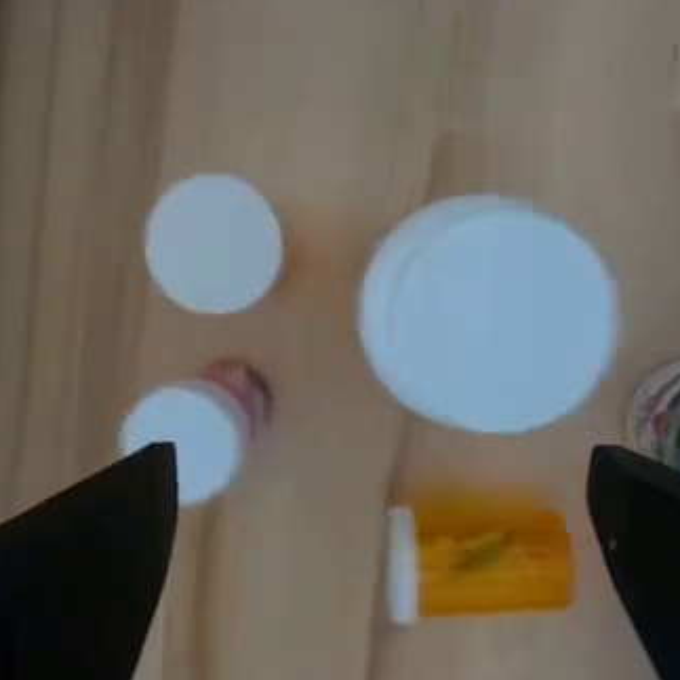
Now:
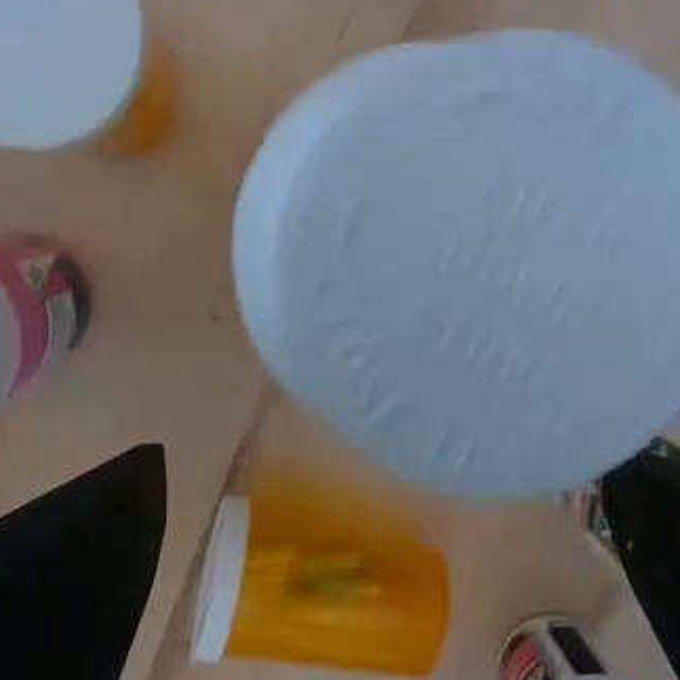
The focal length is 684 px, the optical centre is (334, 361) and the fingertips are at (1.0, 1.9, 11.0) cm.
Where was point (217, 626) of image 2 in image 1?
[409, 597]
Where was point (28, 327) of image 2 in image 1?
[251, 417]
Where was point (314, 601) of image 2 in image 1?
[475, 568]
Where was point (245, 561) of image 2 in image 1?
[417, 550]
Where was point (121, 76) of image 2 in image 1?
[273, 258]
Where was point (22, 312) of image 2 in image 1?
[247, 408]
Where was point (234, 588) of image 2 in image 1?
[414, 570]
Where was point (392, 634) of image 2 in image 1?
[537, 580]
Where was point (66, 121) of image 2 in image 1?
[252, 292]
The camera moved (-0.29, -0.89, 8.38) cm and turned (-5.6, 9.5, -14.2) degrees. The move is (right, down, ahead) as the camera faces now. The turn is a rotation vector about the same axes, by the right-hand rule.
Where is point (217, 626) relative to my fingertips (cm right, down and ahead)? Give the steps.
Same point in image 1: (409, 597)
Lens distortion: small
Corrected for the turn = (409, 597) rotated by (5.6, -9.5, 14.2) degrees = (245, 522)
Parallax in y = 522 − 626 = -104 px
Pixels from centre = 522 − 361 = 161 px
Depth = (focal length × move down − pixels from centre × move ahead) / parallax = (684 × (-0.89) − 161 × 8.38) / (-104) = (-608.76 − 1349.18) / (-104) = -1957.94 / (-104) = 18.8 cm
Right of the camera = (x − centre x) × depth / focal length = (217 − 334) × 18.8 / 684 = -3.2 cm
Down from the camera = (y − centre y) × depth / focal length = (626 − 361) × 18.8 / 684 = 7.3 cm
Offset = (right, down, depth) − fingertips = (-3.2, 7.3, 18.8) − (1.0, 1.9, 11.0) = (-4.2, 5.4, 7.8) cm
Is that point where the fingertips would close? no
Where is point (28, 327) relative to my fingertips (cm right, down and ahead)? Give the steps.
Same point in image 1: (251, 417)
Lens distortion: small
Corrected for the turn = (251, 417) rotated by (5.6, -9.5, 14.2) degrees = (130, 314)
Parallax in x = 130 − 28 = 102 px
Pixels from centre = 130 − 334 = -204 px
Depth = (focal length × move right − pixels from centre × move ahead) / parallax = (684 × (-0.29) − (-204) × 8.38) / 102 = (-198.36 − (-1709.52)) / 102 = 1511.16 / 102 = 14.8 cm
Right of the camera = (x − centre x) × depth / focal length = (28 − 334) × 14.8 / 684 = -6.6 cm
Down from the camera = (y − centre y) × depth / focal length = (327 − 361) × 14.8 / 684 = -0.7 cm
Offset = (right, down, depth) − fingertips = (-6.6, -0.7, 14.8) − (1.0, 1.9, 11.0) = (-7.6, -2.6, 3.8) cm
Is that point where the fingertips would close? no
